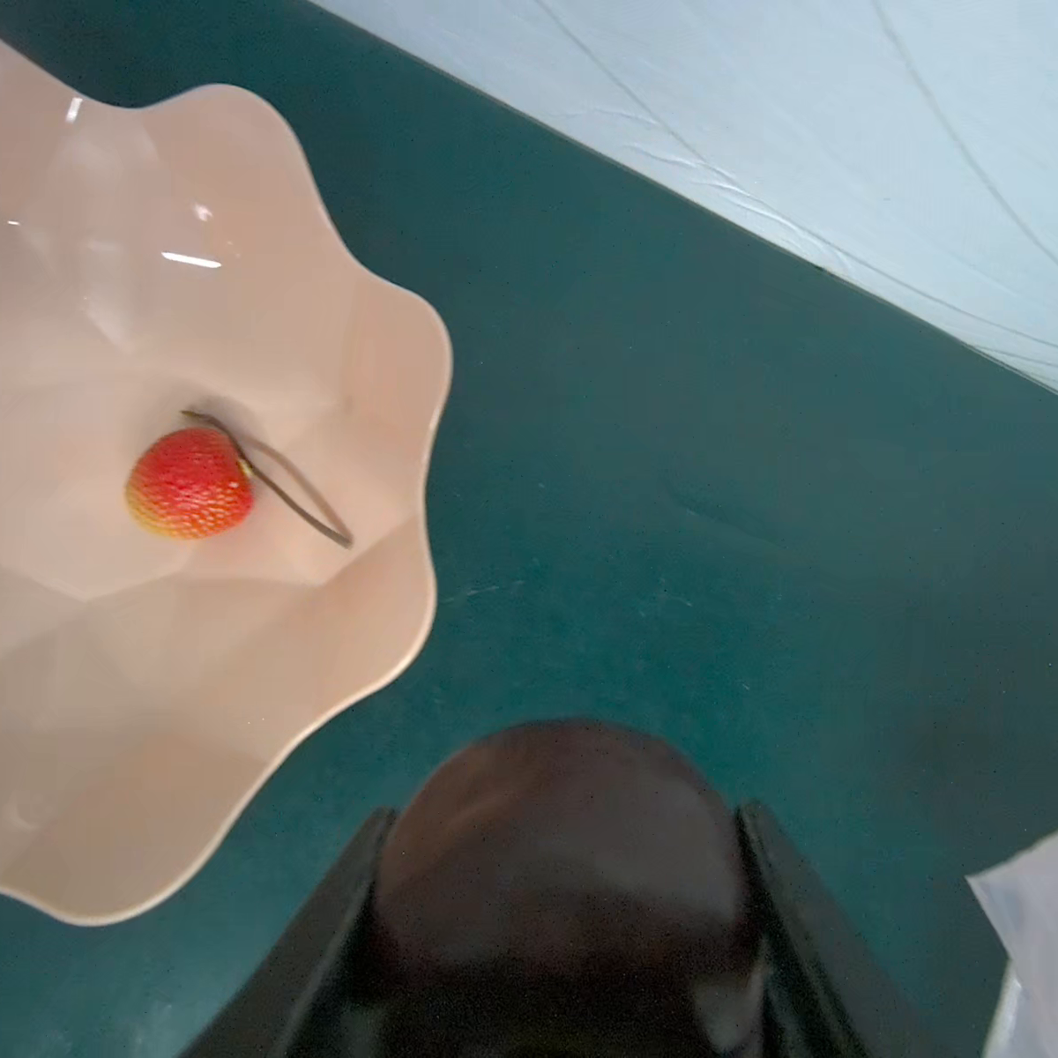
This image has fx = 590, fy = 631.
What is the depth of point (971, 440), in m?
0.37
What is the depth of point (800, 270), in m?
0.35
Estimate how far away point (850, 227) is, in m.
0.34
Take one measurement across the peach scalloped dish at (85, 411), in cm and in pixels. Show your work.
True size ≈ 24.1 cm
Edge pixels: (85, 97), (85, 924)
Size in pixels = 924 − 97 = 827 px
